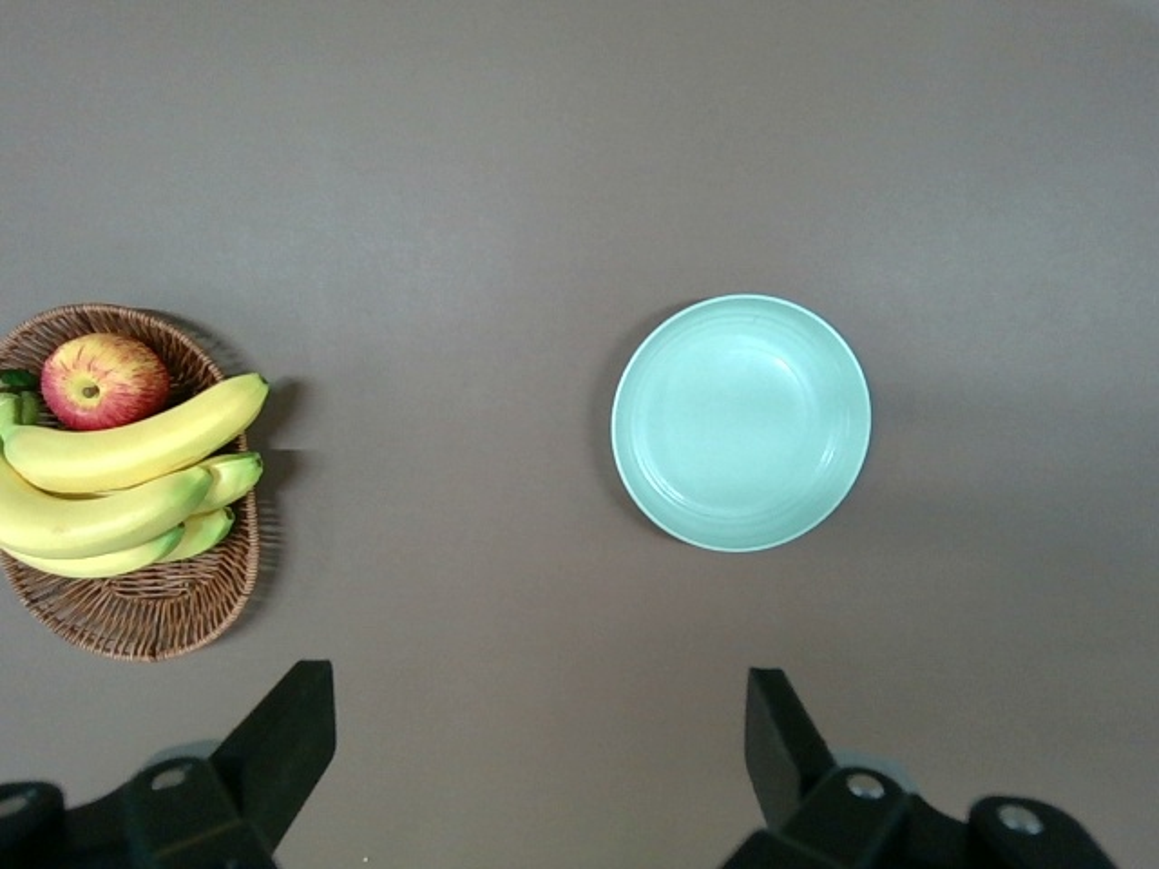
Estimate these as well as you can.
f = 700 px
Q: Looking at a transparency of this image from the side where it reads correctly, is the apple to the left or right?
A: Left.
Q: If the mint-green plate at x=743, y=399 rested centered on top of the apple, would it hide the apple from a camera looking straight down?
A: Yes.
Q: If the mint-green plate at x=743, y=399 and the apple were moved into a crowded drawer, which would need the larger clear patch, the mint-green plate at x=743, y=399 or the apple?
A: The mint-green plate.
Q: Suppose a fan blew on the apple from the side that faces away from the centre of the picture. Which way would it get pushed, left or right?
A: Right.
